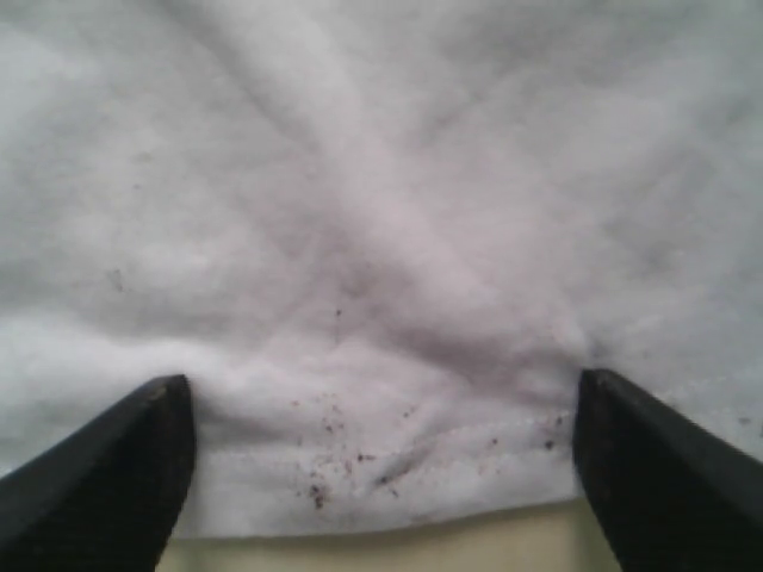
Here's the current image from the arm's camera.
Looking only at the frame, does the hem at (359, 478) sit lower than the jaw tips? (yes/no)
yes

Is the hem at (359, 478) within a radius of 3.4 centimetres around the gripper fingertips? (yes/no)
yes

